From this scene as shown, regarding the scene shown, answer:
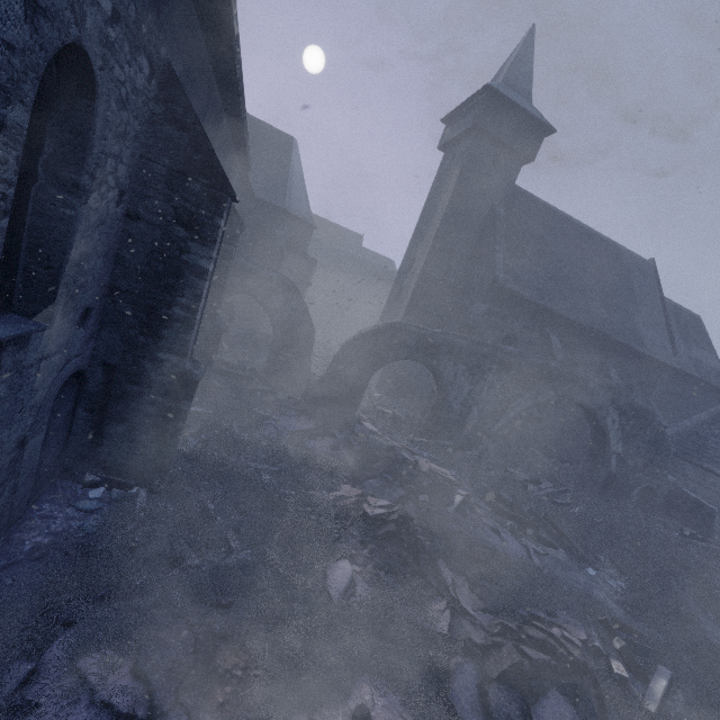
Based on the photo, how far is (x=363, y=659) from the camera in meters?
4.35

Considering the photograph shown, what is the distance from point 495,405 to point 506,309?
19.1 ft

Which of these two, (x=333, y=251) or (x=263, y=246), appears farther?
(x=333, y=251)

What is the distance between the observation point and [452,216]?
1798 centimetres

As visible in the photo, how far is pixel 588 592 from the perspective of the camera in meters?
8.14

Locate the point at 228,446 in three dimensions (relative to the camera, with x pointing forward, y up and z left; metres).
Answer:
(7.77, -1.86, 2.83)

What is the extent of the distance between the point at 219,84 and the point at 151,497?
7.76 metres

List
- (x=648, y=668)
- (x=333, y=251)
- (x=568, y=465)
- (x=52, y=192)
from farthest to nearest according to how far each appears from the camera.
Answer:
(x=333, y=251) > (x=568, y=465) > (x=648, y=668) > (x=52, y=192)

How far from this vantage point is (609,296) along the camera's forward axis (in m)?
20.2

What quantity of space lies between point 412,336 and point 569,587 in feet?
25.8

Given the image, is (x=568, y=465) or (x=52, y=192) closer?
(x=52, y=192)

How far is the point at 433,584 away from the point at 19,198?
718cm

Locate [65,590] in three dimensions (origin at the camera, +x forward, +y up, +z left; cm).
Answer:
(384, -245, 314)

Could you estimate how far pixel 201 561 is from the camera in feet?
16.2

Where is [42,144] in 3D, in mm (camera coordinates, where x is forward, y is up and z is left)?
(3455, 2068, 3050)

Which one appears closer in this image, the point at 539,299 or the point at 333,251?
the point at 539,299

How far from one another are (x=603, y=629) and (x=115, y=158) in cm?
1045

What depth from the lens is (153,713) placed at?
9.86 ft

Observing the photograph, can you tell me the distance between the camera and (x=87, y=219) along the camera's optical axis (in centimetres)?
402

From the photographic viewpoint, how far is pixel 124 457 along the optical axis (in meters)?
5.81

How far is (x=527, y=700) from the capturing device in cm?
448

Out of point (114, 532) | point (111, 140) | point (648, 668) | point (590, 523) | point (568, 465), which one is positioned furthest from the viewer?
point (568, 465)

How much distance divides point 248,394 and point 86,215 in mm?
7374
